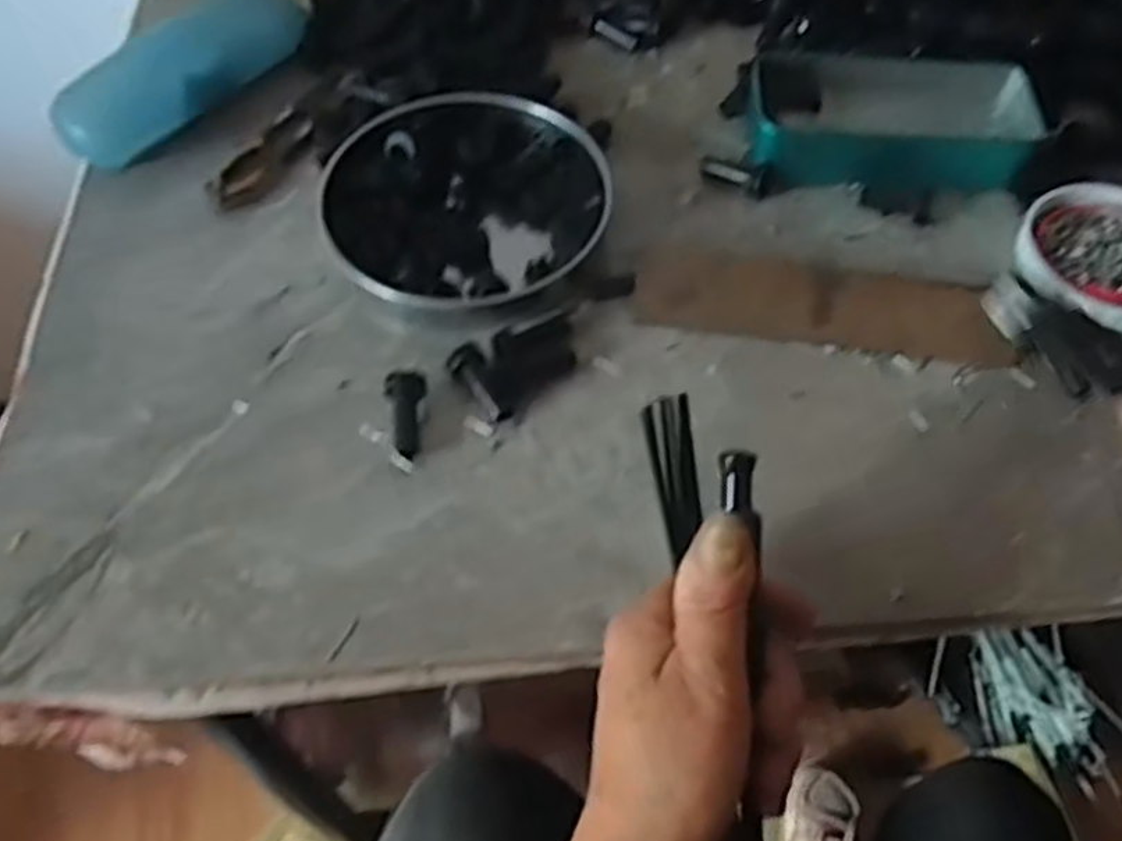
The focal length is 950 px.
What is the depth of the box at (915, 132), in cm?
51.1
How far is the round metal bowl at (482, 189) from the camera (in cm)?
47.0
